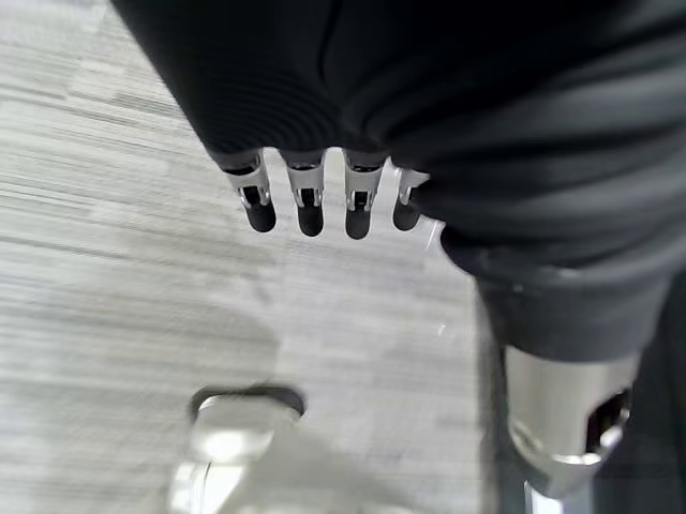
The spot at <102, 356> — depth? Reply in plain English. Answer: The depth of the spot at <102, 356> is 0.558m.
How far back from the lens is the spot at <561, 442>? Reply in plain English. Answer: The distance from the camera to the spot at <561, 442> is 0.066m.
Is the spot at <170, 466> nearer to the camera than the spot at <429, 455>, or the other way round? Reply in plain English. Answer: Comparing the spot at <429, 455> and the spot at <170, 466>, the smaller distance from the camera belongs to the spot at <170, 466>.
